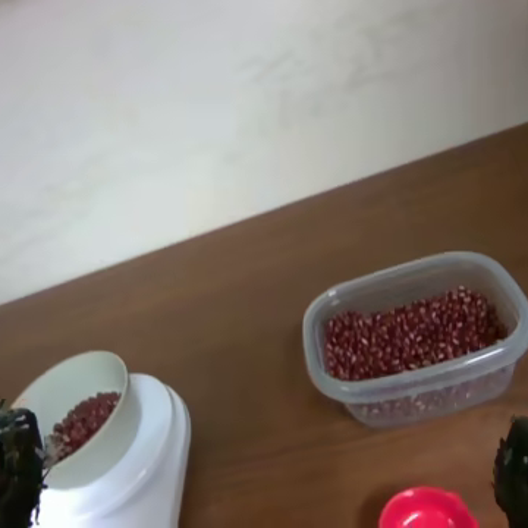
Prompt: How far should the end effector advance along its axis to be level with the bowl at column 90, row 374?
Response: 28.5 centimeters

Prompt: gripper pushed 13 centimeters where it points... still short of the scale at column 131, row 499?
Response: yes

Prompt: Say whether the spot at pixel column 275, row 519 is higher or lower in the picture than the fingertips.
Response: lower

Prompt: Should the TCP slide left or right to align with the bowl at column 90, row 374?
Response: left

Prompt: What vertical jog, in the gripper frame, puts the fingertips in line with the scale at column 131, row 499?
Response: down: 24.9 centimeters

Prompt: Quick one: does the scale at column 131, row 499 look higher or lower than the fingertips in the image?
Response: lower

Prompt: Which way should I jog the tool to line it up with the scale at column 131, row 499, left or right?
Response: left

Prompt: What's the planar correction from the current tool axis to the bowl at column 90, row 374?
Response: left: 17.4 centimeters, then down: 20.6 centimeters

